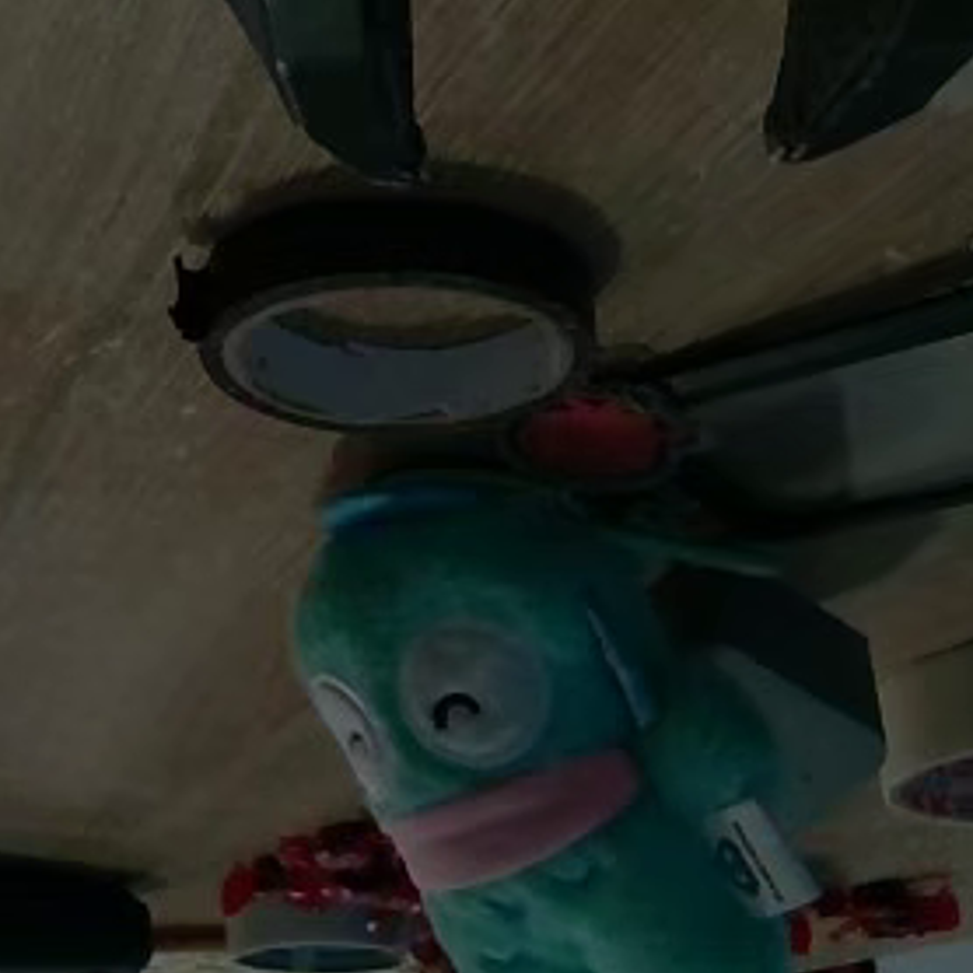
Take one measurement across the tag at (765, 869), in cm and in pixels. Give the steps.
Actual size ≈ 2.0 cm
Endpoints: (724, 808), (790, 907)
Size in the image = sqrt((790 - 724)^2 + (907 - 808)^2) = 119 px
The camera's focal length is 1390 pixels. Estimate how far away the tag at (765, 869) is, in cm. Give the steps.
Depth = focal length * actual size / size in the image = 1390 * 2.0 / 119 = 23.4 cm
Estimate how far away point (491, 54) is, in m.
0.17
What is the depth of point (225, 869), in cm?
60.4
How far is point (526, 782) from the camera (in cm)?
23.7
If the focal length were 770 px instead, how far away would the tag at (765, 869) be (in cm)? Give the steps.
Depth = focal length * actual size / size in the image = 770 * 2.0 / 119 = 12.9 cm
